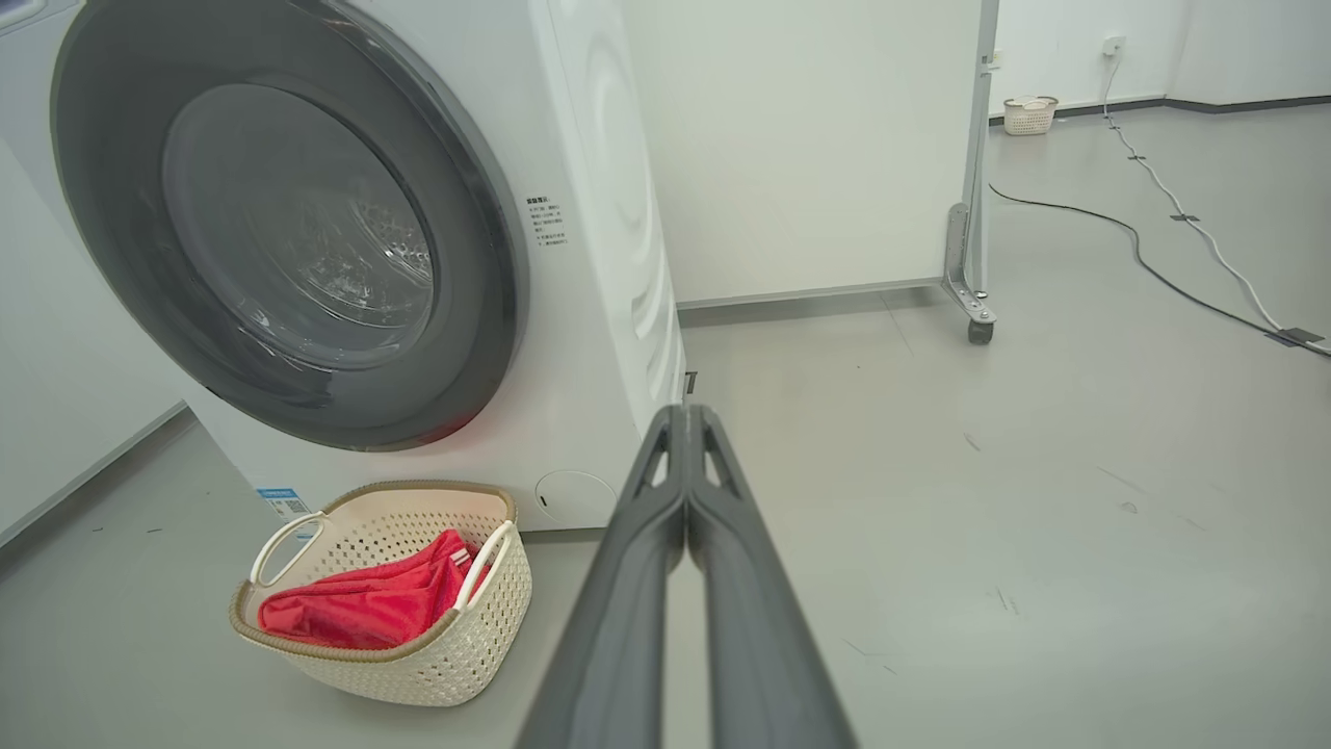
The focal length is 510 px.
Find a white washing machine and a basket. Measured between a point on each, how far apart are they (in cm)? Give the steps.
White washing machine: at (344, 175), depth ≈ 49.7 cm
Basket: at (381, 523), depth ≈ 71.2 cm
Difference in the image plane ≈ 39.9 cm
Depth difference = 71.2 - 49.7 = 21.5 cm
Straight-line distance = sqrt(difference in the image plane^2 + depth difference^2) = sqrt(39.9^2 + 21.5^2) = 45.3 cm
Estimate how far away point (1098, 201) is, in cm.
148.8
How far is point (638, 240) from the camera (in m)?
0.682
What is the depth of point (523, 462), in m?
0.668
